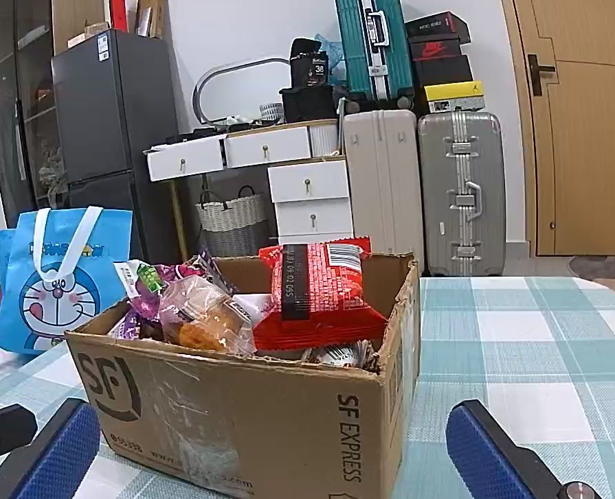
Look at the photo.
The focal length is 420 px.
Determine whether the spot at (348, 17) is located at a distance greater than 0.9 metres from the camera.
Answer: yes
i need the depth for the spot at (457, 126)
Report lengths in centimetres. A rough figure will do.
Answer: 217
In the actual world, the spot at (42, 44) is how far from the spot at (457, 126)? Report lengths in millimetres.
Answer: 2670
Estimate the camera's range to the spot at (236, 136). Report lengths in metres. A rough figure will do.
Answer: 2.28
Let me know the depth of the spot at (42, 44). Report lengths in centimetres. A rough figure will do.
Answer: 218
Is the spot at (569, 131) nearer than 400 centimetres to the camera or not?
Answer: yes
